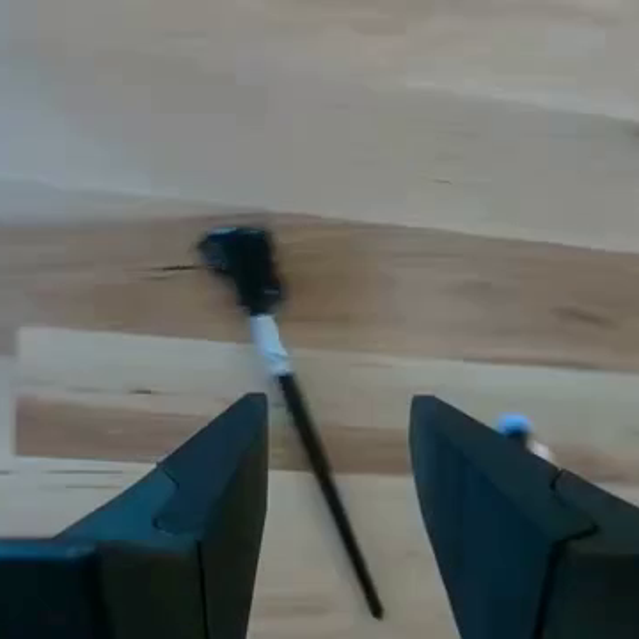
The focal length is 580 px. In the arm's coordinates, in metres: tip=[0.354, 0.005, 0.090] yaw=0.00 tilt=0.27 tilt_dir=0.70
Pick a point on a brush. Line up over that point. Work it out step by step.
Brush: pixel (284, 384)
Going straight down, the gripper lands at: (275, 338)
Offset right in the picture ≈ 0.003 m
Offset up in the picture ≈ -0.016 m
Picture right, in the arm's axes = (cos(yaw), sin(yaw)) = (cos(0.00), sin(0.00)) = (1.000, 0.000)
Picture up, in the arm's axes = (-sin(yaw), cos(yaw)) = (0.000, 1.000)
Move = offset right · picture right + offset up · picture up = 0.003 · (1.000, 0.000) + (-0.016) · (0.000, 1.000) = (0.003, -0.016) m
New position = tip + move = (0.354, 0.005) + (0.003, -0.016) = (0.357, -0.011) m
Length of the move = √(0.003² + (-0.016)²) = 0.016 m
Lined up before the move (within 0.02 m)? 0.016 < 0.02, so yes
